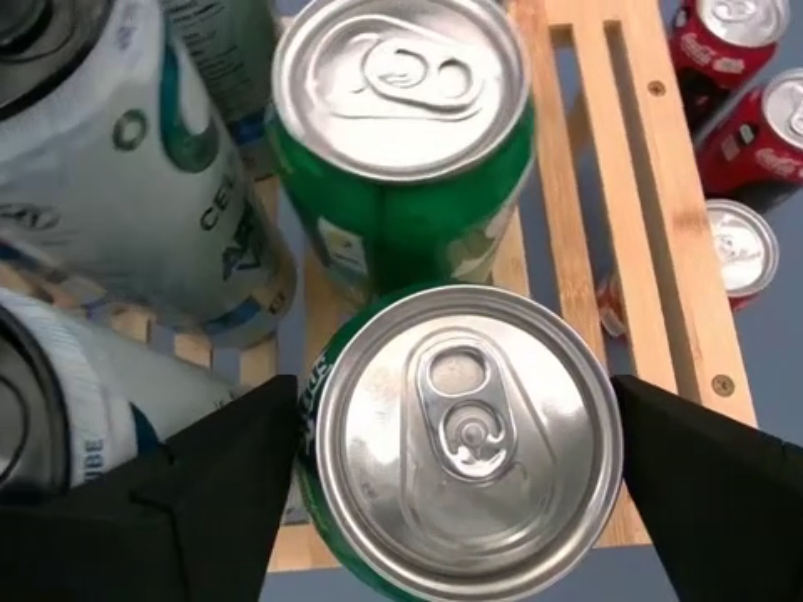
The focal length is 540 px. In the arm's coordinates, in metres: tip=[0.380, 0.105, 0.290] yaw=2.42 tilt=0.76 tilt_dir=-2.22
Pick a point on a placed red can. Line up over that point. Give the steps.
Placed red can: at (743, 236)
Spot straight below the gripper: (454, 401)
Gap right in the picture ≈ 0.159 m
Gap up in the picture ≈ 0.123 m
Picture right, in the arm's axes = (cos(yaw), sin(yaw)) = (cos(2.42), sin(2.42)) = (-0.751, 0.661)
Picture up, in the arm's axes = (-sin(yaw), cos(yaw)) = (-0.661, -0.751)
Move = gap right · picture right + gap up · picture up = 0.159 · (-0.751, 0.661) + 0.123 · (-0.661, -0.751) = (-0.201, 0.013) m
Goal = tip + move = (0.380, 0.105) + (-0.201, 0.013) = (0.179, 0.118) m
Distance to move = √((-0.201)² + 0.013²) = 0.201 m
Already lined up (within 0.02 m)? 0.201 ≥ 0.02, so no
